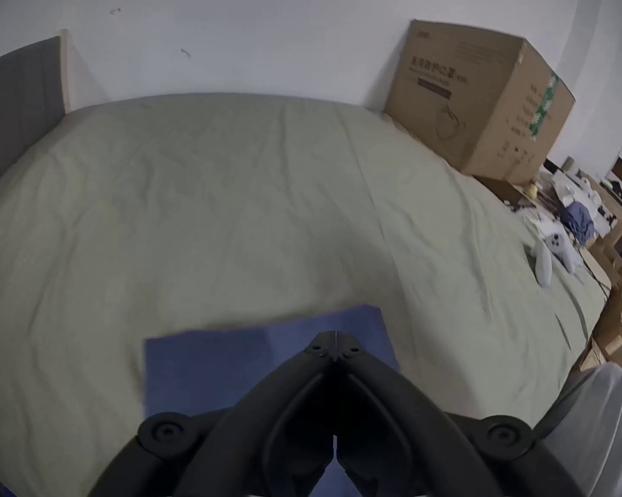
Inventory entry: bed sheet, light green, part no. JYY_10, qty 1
Prompt: What's the length of the vector from the point at (228, 367) to the spot at pixel (484, 286) (cm)?
Response: About 37.4 centimeters.

Prompt: What's the camera's distance to the spot at pixel (404, 64) (cm)?
Response: About 84.3 centimeters.

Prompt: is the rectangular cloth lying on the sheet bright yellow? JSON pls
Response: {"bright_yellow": false, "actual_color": "blue"}

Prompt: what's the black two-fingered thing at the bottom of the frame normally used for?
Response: It's a gripper, used for grasping and picking up objects.

Prompt: From the camera, how far is the point at (228, 367) (cm)?
Response: About 20.3 centimeters.

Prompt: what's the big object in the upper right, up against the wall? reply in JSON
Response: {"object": "cardboard box"}

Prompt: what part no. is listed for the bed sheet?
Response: The bed sheet's part no. is JYY_10.

